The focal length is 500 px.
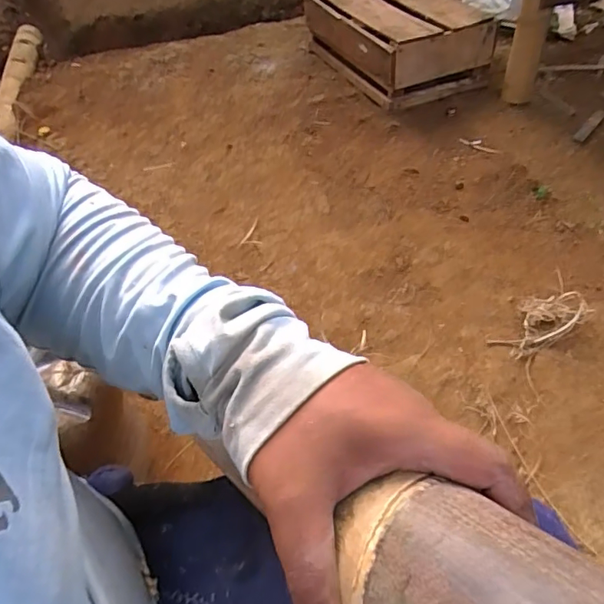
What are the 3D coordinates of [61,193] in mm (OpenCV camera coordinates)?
(-148, -67, 316)

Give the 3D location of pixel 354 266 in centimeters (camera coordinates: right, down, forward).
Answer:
(11.0, -7.5, 104.6)

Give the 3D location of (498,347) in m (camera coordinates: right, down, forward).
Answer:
(0.357, 0.081, 0.902)

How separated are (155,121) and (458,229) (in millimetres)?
999

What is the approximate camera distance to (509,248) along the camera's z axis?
1.056 meters

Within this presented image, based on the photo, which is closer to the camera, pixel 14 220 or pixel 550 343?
pixel 14 220

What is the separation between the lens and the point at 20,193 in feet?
0.883

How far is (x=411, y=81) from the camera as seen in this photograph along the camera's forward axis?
1.396m

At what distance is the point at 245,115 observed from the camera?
1.541 m

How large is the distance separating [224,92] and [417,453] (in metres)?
1.631

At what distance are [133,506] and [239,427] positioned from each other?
19.6cm

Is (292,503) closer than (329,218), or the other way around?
(292,503)

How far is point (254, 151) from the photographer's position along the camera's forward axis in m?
1.395

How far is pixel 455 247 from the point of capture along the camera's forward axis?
3.504 feet

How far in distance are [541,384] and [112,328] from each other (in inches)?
30.37

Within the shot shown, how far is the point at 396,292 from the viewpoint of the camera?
991 mm

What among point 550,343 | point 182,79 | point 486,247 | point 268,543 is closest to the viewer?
point 268,543

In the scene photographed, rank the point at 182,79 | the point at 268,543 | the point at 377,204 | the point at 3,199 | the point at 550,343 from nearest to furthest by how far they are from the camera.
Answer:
the point at 3,199 → the point at 268,543 → the point at 550,343 → the point at 377,204 → the point at 182,79

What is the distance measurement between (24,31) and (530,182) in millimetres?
1815

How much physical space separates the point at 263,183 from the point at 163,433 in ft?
2.226

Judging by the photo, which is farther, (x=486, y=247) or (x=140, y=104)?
(x=140, y=104)

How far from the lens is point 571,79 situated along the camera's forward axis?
150.0cm

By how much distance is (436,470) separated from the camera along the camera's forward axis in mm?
220
